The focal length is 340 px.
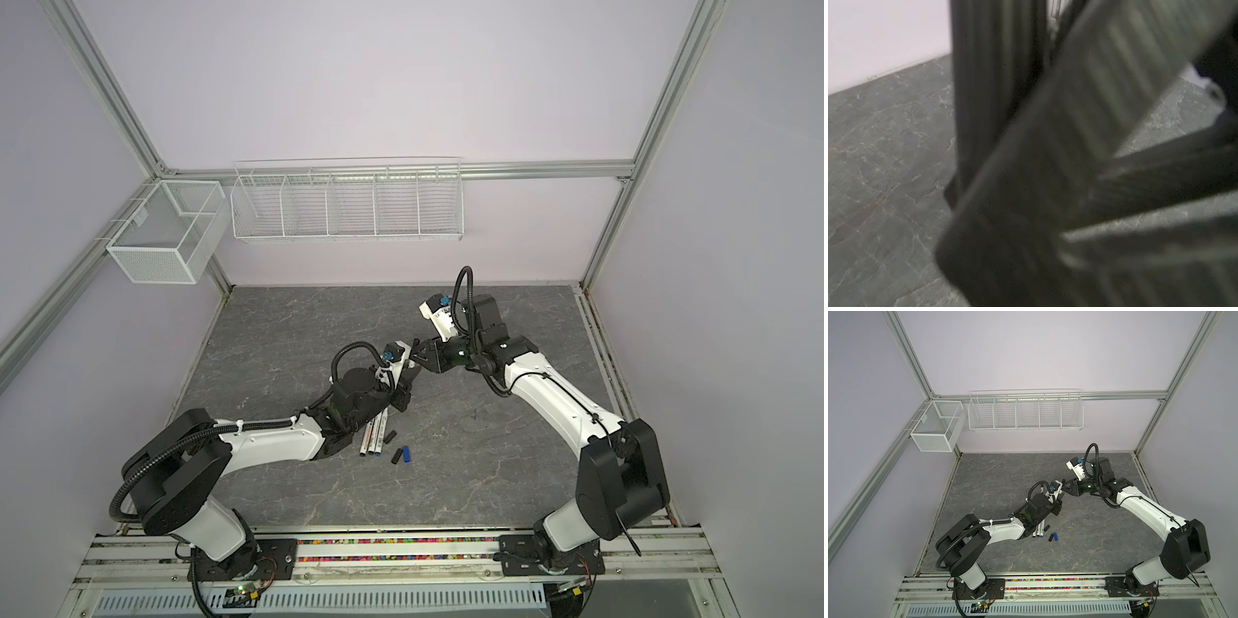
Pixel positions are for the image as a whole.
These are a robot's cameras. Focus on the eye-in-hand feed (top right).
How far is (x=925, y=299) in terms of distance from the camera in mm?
259

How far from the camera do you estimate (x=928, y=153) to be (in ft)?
1.23

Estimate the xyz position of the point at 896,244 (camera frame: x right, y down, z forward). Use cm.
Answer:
(-12.0, 7.5, 28.9)

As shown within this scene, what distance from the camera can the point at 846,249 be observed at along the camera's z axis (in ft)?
0.92

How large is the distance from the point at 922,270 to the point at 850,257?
0.207 feet

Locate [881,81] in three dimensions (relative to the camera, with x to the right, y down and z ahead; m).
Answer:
(-0.218, -0.096, 0.462)

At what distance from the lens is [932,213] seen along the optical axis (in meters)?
0.32

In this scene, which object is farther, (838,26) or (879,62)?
(879,62)

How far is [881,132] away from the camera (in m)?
0.39

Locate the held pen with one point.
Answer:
(995,79)

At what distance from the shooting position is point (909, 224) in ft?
1.00

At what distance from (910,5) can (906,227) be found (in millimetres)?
331

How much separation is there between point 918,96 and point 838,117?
0.10 m

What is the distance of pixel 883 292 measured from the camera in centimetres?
25.8

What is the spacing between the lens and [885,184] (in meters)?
0.33

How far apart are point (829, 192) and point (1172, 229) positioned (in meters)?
0.35
